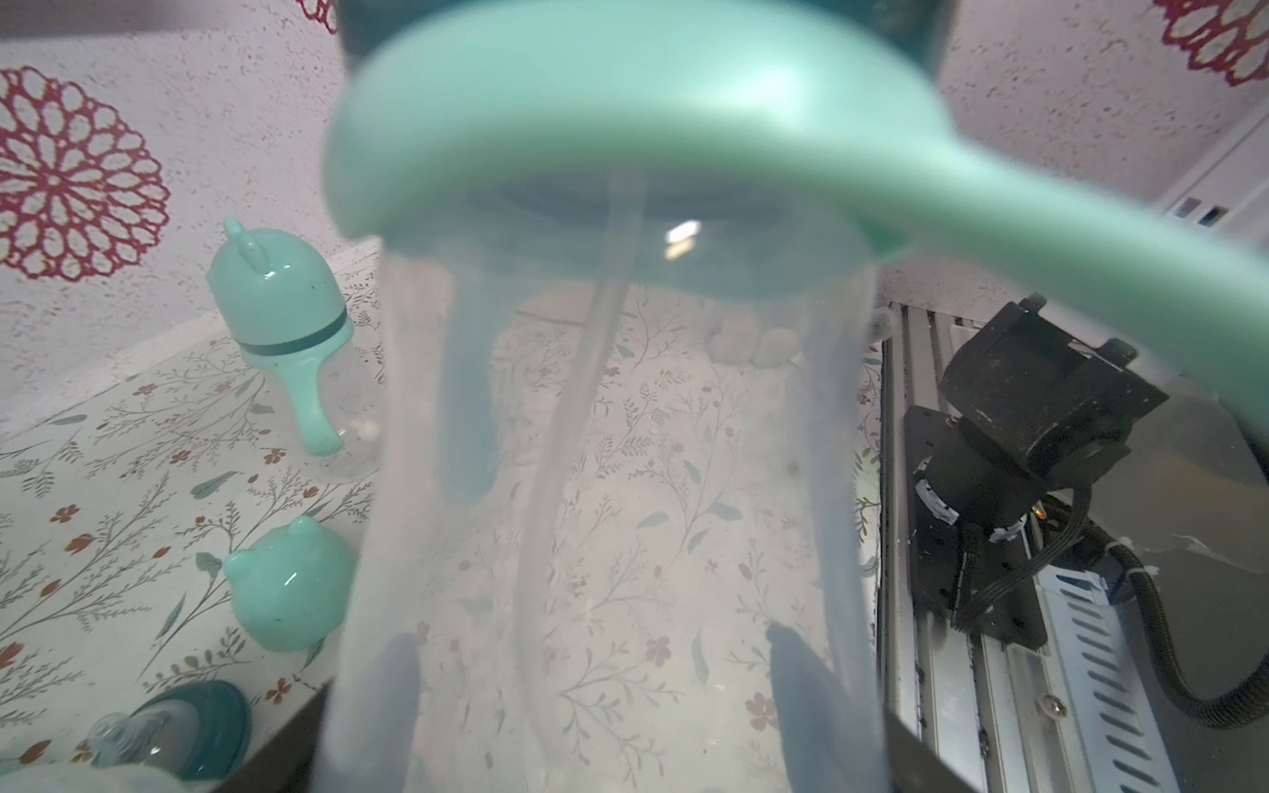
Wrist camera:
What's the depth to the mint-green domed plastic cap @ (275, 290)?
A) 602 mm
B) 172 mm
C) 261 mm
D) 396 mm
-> C
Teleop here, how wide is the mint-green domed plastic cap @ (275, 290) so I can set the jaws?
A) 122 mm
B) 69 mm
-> B
